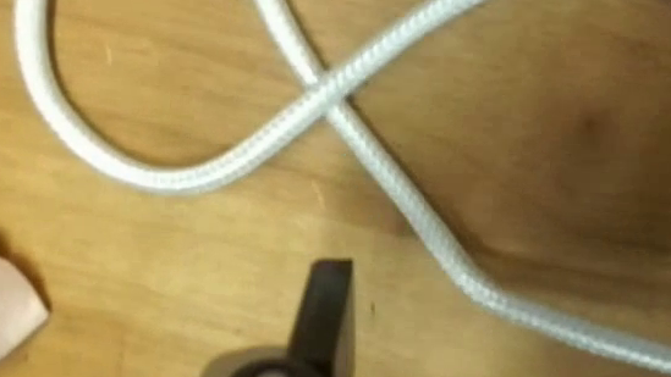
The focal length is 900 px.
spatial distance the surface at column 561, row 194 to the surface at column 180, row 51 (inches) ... 3.5
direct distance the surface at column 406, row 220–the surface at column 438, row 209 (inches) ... 0.3
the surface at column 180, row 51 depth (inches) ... 7.8
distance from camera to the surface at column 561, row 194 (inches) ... 7.3
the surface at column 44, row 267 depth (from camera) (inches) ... 8.7
